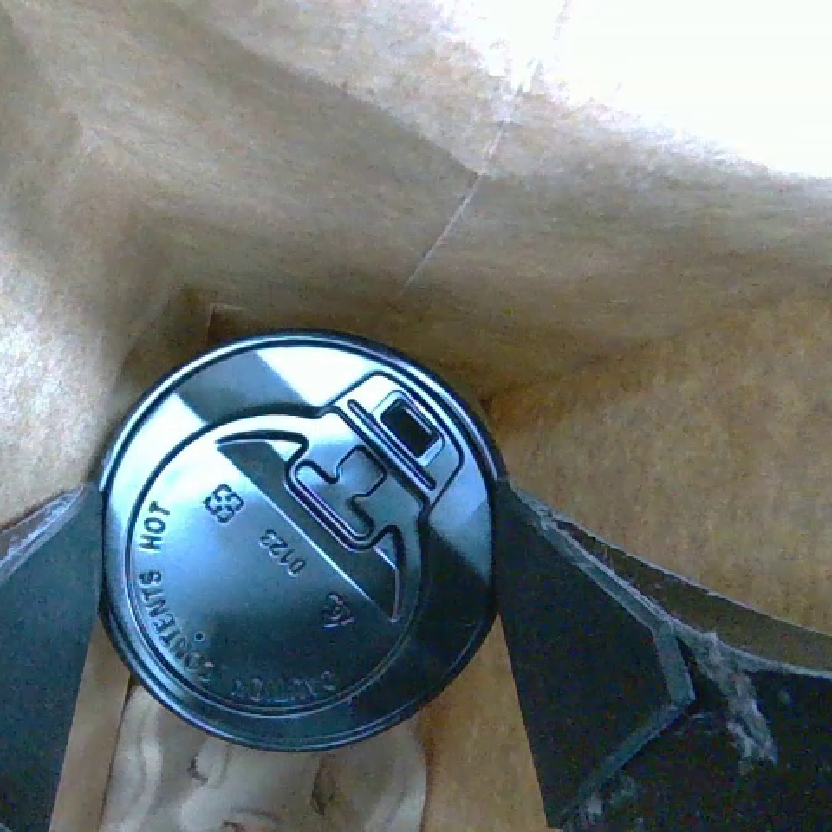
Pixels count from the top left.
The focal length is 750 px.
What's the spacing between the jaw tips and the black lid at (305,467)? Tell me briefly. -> Right now, the black lid at (305,467) is 8mm from the gripper tips.
